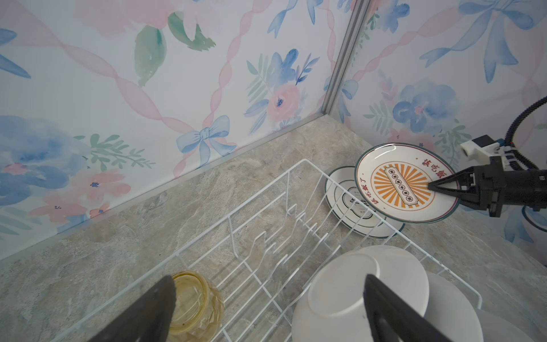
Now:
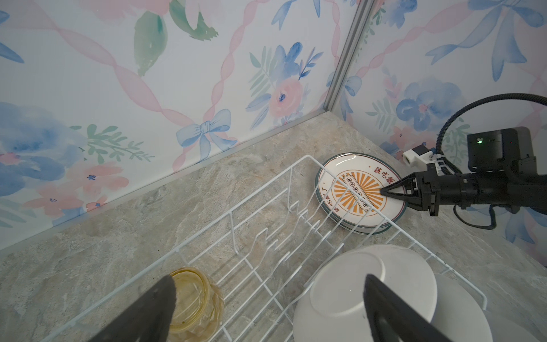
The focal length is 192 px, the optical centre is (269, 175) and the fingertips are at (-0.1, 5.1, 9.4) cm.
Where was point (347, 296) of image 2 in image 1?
[344, 297]
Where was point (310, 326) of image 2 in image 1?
[308, 327]
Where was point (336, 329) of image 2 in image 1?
[332, 329]
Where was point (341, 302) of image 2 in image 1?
[338, 302]
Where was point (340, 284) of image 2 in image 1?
[336, 285]
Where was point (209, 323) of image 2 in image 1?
[209, 325]
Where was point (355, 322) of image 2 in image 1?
[353, 322]
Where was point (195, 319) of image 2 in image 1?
[194, 321]
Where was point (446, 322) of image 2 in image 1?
[440, 321]
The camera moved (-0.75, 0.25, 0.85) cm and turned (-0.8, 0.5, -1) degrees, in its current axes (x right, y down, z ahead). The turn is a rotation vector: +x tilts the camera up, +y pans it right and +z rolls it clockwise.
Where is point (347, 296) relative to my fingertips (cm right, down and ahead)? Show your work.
Match in image 1: (344, 297)
Lens distortion: small
With the camera's turn undone = (344, 297) rotated by (0.8, -0.5, 1) degrees = (339, 294)
Parallax in x = 339 − 347 = -8 px, too small to triangulate
Depth ≈ 23.7 cm
Right of the camera ≈ 9.7 cm
Down from the camera ≈ 14.0 cm
From the fingertips = (right, down, depth) − fingertips = (9.7, 14.0, 23.7) − (-0.1, 5.1, 9.4) = (9.8, 8.9, 14.3) cm
Between the fingers? no
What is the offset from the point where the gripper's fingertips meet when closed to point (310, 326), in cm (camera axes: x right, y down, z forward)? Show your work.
Match in image 1: (308, 327)
Lens distortion: small
With the camera's turn undone = (308, 327) rotated by (0.8, -0.5, 1) degrees = (303, 323)
Parallax in x = 303 − 310 = -7 px, too small to triangulate
Depth ≈ 24.5 cm
Right of the camera ≈ 5.3 cm
Down from the camera ≈ 18.1 cm
From the fingertips = (right, down, depth) − fingertips = (5.3, 18.1, 24.5) − (-0.1, 5.1, 9.4) = (5.4, 13.0, 15.1) cm
Between the fingers? no
